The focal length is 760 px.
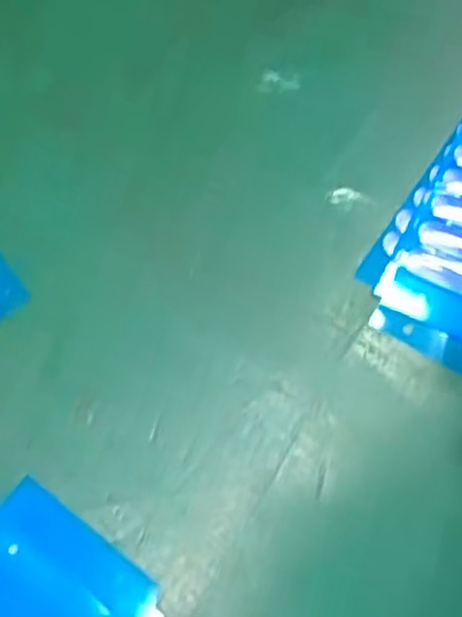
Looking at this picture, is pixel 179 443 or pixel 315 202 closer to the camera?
pixel 179 443

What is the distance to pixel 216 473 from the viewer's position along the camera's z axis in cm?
25.8

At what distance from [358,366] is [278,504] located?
0.052m

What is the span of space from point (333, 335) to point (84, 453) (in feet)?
0.306

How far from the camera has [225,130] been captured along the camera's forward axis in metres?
0.321

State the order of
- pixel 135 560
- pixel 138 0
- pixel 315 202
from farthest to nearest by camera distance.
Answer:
pixel 138 0
pixel 315 202
pixel 135 560

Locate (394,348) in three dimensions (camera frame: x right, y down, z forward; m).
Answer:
(0.056, 0.013, 0.270)

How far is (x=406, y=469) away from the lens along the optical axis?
25.5 centimetres

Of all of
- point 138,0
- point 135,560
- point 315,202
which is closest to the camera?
point 135,560

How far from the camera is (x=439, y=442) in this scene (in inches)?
10.11

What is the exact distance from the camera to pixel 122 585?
0.246 m

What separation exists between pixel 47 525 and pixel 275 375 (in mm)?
87

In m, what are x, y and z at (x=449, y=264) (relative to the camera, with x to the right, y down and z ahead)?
(0.078, -0.016, 0.274)

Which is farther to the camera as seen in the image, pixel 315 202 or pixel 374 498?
pixel 315 202

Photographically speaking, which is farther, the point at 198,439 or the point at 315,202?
the point at 315,202

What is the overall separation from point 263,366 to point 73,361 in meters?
0.066

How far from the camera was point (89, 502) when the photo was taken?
257 mm

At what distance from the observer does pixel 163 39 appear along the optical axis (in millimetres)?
342

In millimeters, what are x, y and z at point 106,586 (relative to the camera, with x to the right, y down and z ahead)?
(-38, 82, 245)

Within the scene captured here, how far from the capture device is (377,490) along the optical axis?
25.4cm

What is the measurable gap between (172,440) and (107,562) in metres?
0.041

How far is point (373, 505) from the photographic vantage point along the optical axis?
25.3cm

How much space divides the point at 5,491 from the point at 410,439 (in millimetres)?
132
